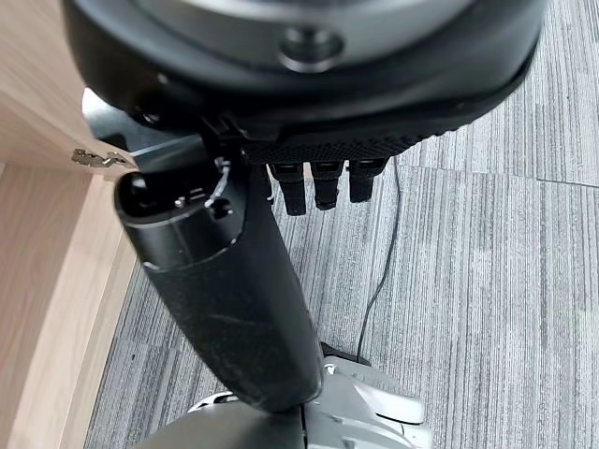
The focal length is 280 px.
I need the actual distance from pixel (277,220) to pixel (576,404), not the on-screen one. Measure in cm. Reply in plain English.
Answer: Estimated: 61.0 cm.
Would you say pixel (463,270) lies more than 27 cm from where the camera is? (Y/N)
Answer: Y
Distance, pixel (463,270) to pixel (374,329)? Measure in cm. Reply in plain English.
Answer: They're about 19.9 cm apart.
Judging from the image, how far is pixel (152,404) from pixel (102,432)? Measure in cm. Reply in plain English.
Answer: 10.7 cm
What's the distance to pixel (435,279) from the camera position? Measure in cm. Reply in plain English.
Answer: 52.8 cm, roughly.
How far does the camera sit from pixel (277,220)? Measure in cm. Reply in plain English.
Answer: Roughly 58.6 cm.
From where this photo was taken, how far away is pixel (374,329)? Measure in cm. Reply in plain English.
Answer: Depth: 51.8 cm.
